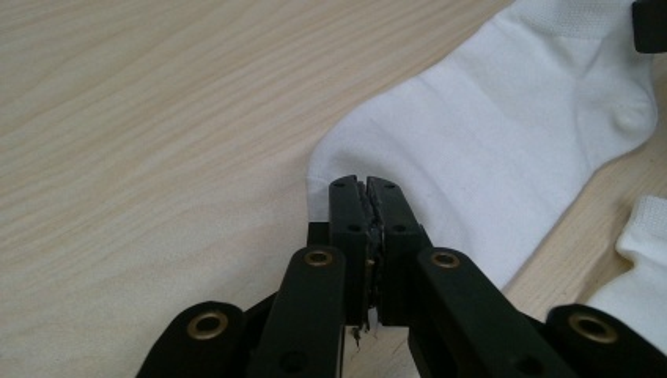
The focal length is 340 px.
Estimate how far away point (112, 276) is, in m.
0.120
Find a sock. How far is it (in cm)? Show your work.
Pixel: (486, 134)
Edge pixels: (428, 69), (568, 206)
Size in pixels = √((568 − 428)² + (206 − 69)²) = 196 px
Physical size ≈ 8.3 cm
Depth = focal length × physical size ÷ size in pixels = 340 × 8.3 ÷ 196 = 14.4 cm
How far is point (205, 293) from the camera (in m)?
0.120
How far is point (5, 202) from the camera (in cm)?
12.9
